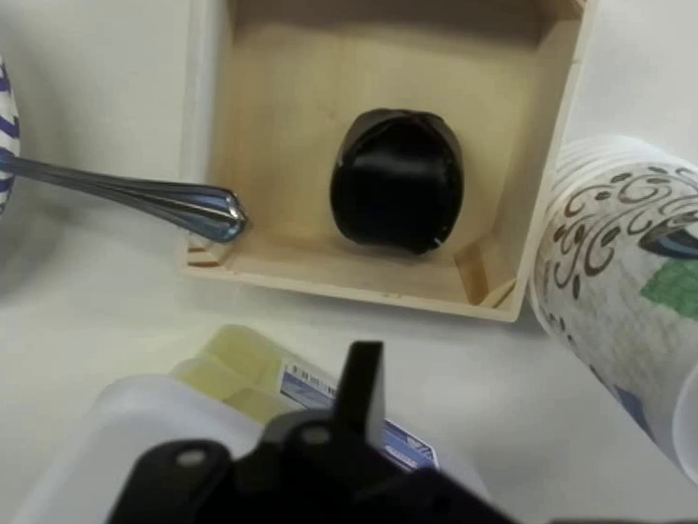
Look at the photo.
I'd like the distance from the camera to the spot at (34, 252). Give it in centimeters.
Somewhere near 33.7 centimeters.
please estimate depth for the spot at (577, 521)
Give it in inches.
Roughly 15.0 inches from the viewpoint.
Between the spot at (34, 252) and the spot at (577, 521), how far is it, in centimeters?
31.4 centimeters or so.
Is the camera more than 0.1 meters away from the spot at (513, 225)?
yep
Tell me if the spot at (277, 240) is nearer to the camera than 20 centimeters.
nope
